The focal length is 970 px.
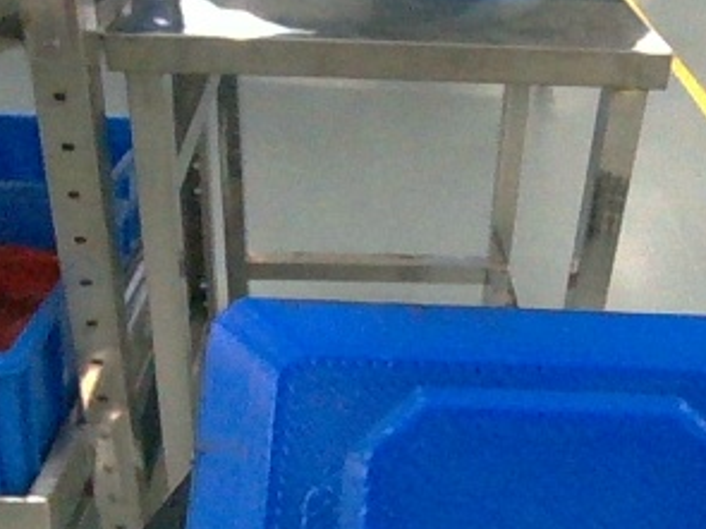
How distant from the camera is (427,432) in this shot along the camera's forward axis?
0.07 meters

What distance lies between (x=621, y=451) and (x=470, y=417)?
11 mm

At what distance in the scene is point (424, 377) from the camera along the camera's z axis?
0.220 ft

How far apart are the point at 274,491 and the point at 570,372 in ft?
0.07

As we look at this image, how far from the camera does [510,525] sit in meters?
0.06

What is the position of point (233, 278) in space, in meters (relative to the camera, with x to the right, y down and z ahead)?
(-0.212, 0.027, 1.735)

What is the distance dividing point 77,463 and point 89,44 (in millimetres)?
460

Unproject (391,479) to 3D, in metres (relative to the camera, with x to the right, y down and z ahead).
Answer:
(0.003, 0.015, 0.065)

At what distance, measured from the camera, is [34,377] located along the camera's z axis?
99.3cm

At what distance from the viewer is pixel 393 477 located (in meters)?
0.07

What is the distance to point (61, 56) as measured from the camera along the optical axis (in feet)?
2.84

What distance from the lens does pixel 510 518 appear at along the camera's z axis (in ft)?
0.21

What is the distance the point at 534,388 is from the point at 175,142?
98.6 cm

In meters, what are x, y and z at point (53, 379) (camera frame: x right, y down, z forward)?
(-0.319, 0.124, 1.045)

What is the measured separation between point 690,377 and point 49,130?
0.90 metres

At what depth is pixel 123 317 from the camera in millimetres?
1041

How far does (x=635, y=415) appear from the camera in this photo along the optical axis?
0.07m
